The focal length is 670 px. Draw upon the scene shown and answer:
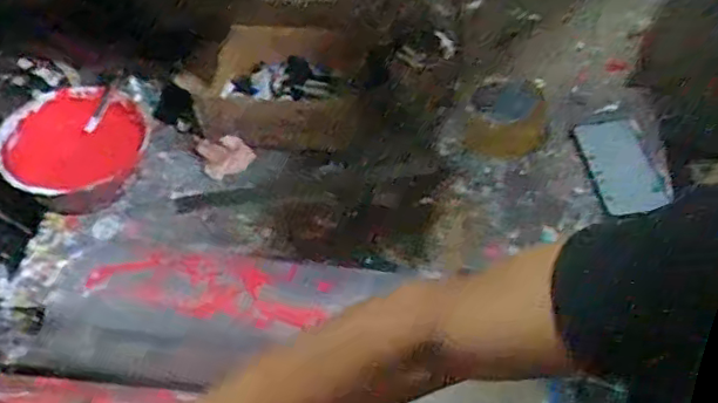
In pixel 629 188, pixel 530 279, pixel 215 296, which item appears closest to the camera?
pixel 530 279

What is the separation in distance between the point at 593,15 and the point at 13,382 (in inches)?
30.33

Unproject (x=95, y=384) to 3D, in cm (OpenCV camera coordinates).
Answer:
(-24.5, 17.1, 62.5)

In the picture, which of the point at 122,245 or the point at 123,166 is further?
the point at 123,166

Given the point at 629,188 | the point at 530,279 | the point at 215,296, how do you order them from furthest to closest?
the point at 629,188
the point at 215,296
the point at 530,279

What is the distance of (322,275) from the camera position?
0.631 m

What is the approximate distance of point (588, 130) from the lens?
850 millimetres

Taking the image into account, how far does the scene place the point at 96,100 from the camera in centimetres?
85.4

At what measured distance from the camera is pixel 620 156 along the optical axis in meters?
0.806

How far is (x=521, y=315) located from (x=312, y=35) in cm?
59.2

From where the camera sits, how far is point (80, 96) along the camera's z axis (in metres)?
0.858

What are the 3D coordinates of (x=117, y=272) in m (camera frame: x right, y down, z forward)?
(-0.234, 0.069, 0.650)

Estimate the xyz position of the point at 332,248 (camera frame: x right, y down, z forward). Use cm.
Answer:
(-3.1, 5.5, 78.2)

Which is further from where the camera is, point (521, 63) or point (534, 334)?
point (521, 63)

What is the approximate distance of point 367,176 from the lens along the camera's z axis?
82.9cm

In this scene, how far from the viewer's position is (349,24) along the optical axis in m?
0.886

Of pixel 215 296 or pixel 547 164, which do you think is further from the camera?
pixel 547 164

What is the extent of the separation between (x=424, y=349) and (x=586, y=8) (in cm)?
56.3

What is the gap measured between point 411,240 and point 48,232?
438mm

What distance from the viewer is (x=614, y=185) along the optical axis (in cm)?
78.5

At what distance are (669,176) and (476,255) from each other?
0.817 ft

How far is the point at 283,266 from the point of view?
0.656 metres

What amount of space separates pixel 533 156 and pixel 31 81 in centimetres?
65.3
